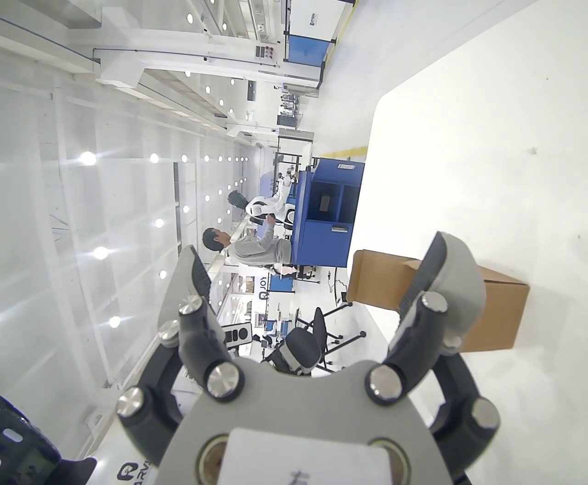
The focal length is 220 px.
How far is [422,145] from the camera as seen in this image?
0.45m

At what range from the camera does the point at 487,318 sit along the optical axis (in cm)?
22.5

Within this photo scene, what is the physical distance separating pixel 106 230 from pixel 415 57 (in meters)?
4.98

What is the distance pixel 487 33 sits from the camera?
312 millimetres

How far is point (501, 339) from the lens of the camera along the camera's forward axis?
23.2 centimetres

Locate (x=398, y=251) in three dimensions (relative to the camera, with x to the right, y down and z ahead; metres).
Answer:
(0.204, 0.050, 0.496)

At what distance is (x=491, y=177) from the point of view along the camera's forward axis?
0.30 metres

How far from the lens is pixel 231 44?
4.10 meters

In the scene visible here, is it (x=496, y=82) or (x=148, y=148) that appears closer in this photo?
(x=496, y=82)

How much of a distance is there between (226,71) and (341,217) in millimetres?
4595

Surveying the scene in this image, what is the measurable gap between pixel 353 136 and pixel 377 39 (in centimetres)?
120.5

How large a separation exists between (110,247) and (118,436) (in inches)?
124.28

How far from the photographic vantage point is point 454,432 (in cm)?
6.2

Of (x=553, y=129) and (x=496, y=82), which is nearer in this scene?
(x=553, y=129)

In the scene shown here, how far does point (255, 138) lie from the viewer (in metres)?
6.61

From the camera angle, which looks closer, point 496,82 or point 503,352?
point 503,352

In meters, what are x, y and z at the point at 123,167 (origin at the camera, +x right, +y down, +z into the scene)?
(-3.479, -1.171, 3.893)

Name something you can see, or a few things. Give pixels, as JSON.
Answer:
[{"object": "black swivel chair", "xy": [322, 330]}]
